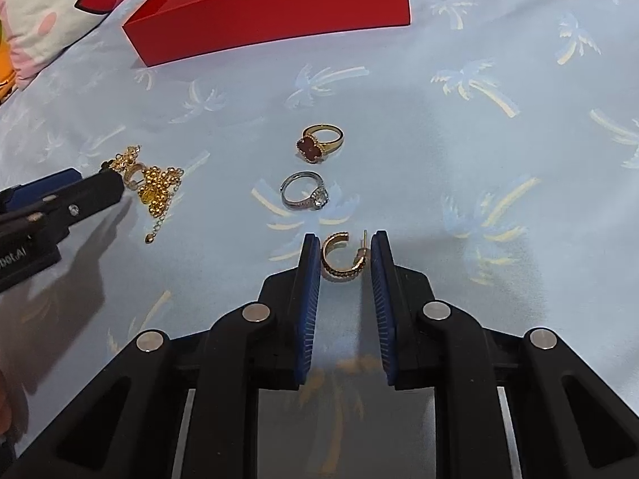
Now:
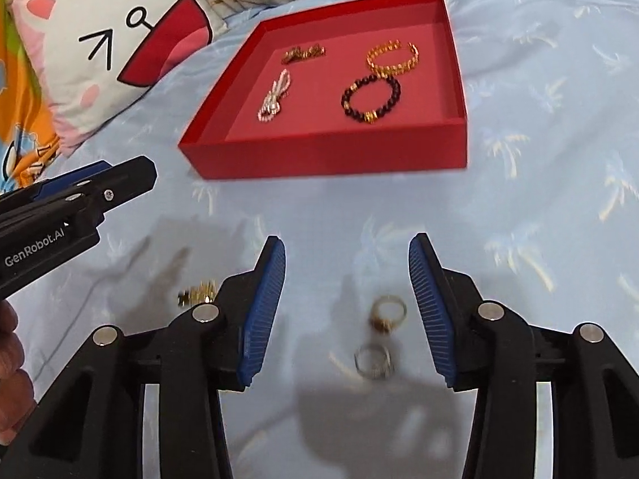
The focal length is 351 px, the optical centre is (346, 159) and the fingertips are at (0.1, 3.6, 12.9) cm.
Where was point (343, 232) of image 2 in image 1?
[279, 80]
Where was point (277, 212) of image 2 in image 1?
[214, 73]
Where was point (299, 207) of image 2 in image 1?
[237, 66]
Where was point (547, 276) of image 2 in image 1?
[505, 104]
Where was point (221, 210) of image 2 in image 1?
[159, 83]
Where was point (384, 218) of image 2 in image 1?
[322, 64]
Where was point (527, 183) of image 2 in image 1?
[475, 32]
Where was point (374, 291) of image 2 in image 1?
[307, 122]
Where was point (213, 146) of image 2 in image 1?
[157, 20]
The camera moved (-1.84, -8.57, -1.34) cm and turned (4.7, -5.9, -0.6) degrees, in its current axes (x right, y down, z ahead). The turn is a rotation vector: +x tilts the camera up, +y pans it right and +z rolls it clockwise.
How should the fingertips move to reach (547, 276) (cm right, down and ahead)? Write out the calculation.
Same point in image 1: (505, 104)
Lens distortion: too large to triangulate
Depth ≈ 17.8 cm
Right of the camera ≈ 12.1 cm
Down from the camera ≈ 7.0 cm
Offset = (right, down, depth) - fingertips = (12.1, 7.0, 17.8) - (0.1, 3.6, 12.9) = (12.0, 3.4, 4.9) cm
Between the fingers? no
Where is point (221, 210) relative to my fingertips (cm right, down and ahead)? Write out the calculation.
Same point in image 1: (159, 83)
Lens distortion: too large to triangulate
Depth ≈ 28.5 cm
Right of the camera ≈ -10.8 cm
Down from the camera ≈ 4.4 cm
Offset = (right, down, depth) - fingertips = (-10.8, 4.4, 28.5) - (0.1, 3.6, 12.9) = (-10.9, 0.8, 15.6) cm
Between the fingers? no
